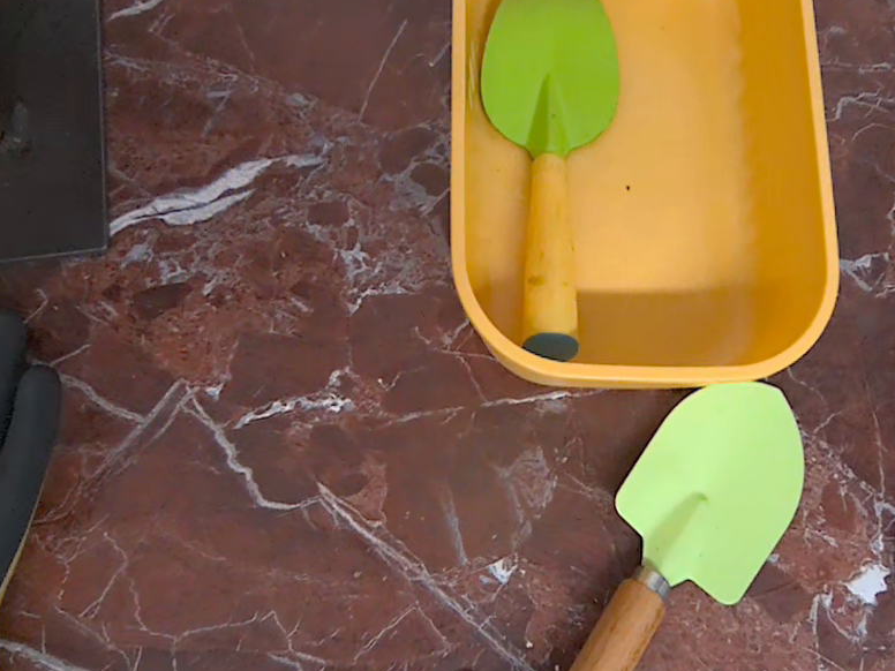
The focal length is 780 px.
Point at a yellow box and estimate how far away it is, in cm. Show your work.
Position in the image: (704, 220)
Endpoints: (452, 116), (824, 116)
Span in pixels = 824 - 452 = 372 px
Physical span ≈ 17.5 cm
Distance from the camera = focal length · physical span / span in pixels = 780 · 17.5 / 372 = 36.7 cm
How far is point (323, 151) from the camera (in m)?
0.397
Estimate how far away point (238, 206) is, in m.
0.388
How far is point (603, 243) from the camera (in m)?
0.391
